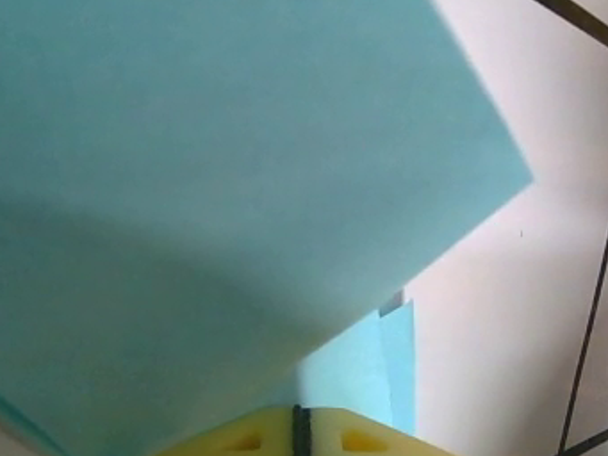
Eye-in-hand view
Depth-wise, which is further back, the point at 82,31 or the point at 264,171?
The point at 264,171
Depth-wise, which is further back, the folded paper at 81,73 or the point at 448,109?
The point at 448,109
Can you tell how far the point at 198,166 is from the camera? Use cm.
7.5 centimetres
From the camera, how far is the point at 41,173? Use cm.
6.3 centimetres
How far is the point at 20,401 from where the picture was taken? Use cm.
6.7 centimetres
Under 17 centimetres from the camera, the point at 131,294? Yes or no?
Yes
